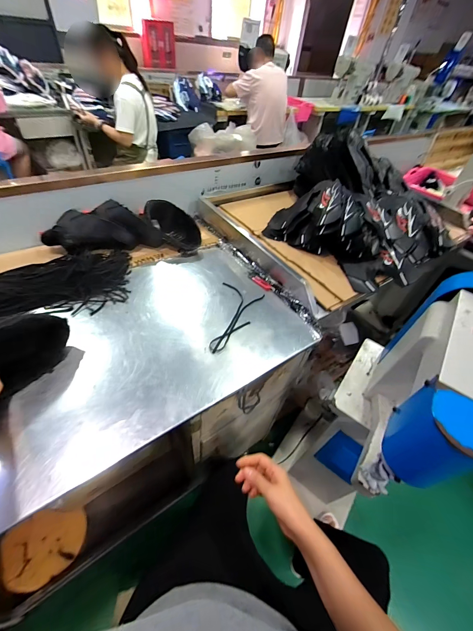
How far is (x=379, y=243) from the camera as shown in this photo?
78.8 centimetres

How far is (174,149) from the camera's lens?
6.963 ft

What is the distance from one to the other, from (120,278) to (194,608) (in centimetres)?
66.9

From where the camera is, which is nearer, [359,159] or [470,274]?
[470,274]

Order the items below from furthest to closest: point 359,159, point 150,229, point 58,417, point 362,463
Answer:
point 359,159 > point 150,229 > point 362,463 > point 58,417

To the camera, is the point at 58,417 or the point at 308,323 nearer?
the point at 58,417

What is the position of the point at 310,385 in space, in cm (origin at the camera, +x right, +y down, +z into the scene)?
(34.6, 33.0, 125.6)

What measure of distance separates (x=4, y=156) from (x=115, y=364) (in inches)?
67.59

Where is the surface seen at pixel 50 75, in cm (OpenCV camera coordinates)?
(-123.1, -159.0, 177.7)

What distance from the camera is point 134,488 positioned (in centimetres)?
98.4

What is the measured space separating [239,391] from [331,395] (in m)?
0.285

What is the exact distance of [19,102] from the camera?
5.440 ft

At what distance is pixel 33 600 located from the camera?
0.787 metres

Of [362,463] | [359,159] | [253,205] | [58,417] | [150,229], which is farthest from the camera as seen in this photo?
[253,205]

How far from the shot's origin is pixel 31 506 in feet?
1.331

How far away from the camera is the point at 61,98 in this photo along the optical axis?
5.790 feet

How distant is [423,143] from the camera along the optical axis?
136.5 cm

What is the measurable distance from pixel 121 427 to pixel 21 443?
15.5 centimetres

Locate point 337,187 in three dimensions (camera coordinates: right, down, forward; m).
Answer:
(0.316, -0.400, 0.841)

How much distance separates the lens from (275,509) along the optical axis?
15.87 inches

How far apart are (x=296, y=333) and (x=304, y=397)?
70.9cm

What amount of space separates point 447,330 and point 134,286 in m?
0.706

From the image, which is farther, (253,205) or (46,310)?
(253,205)
